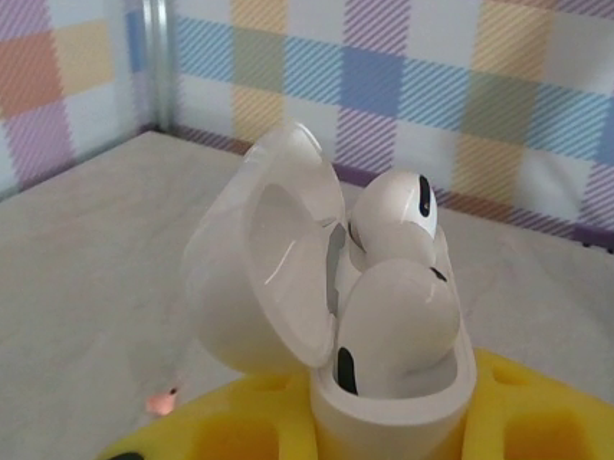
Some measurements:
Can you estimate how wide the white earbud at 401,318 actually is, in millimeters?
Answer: A grasp on the white earbud at 401,318 requires a jaw opening of about 14 millimeters.
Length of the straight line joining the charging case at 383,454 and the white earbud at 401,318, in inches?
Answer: The actual distance between the charging case at 383,454 and the white earbud at 401,318 is close to 0.6 inches.
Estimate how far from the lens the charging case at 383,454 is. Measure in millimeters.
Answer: In this image, the depth of the charging case at 383,454 is roughly 63 millimeters.
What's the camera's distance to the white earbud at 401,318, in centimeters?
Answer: The distance between the lens and the white earbud at 401,318 is 6.5 centimeters.
